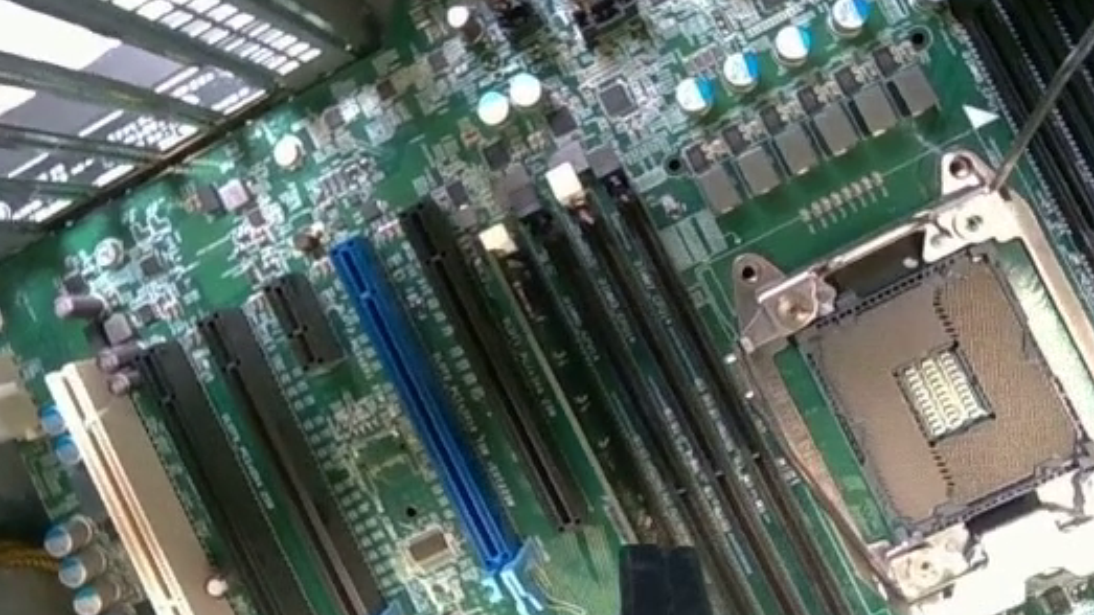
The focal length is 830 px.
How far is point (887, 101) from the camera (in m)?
0.200
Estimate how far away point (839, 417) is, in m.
0.203
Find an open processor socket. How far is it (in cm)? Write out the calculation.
Pixel: (942, 394)
Endpoints: (862, 244), (1047, 586)
Size in the image = √((1047 − 862)² + (586 − 244)²) = 389 px
Actual size ≈ 9.1 cm
Depth = focal length × actual size / size in the image = 830 × 9.1 / 389 = 19.4 cm
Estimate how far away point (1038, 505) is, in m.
0.198
